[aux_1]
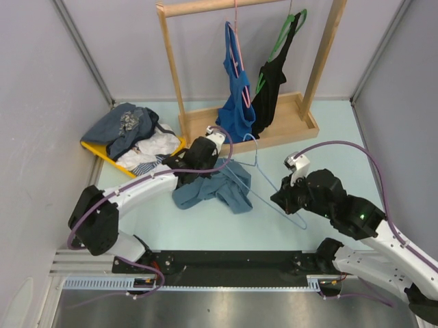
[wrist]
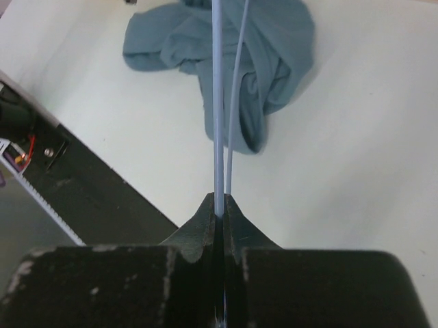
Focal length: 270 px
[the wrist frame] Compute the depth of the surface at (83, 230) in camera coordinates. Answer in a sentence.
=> The surface at (83, 230) sits about 0.425m away.
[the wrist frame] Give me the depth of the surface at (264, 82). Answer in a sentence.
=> The surface at (264, 82) sits about 0.326m away.
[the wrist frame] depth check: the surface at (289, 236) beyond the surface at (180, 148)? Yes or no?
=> No
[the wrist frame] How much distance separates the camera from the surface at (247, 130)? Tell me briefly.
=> Estimated at 0.347m.
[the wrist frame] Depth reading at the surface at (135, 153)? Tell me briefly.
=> 0.418m from the camera.
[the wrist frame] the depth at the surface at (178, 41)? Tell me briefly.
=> Somewhere near 0.363m.
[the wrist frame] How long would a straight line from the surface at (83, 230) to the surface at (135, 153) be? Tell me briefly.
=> Approximately 0.151m.
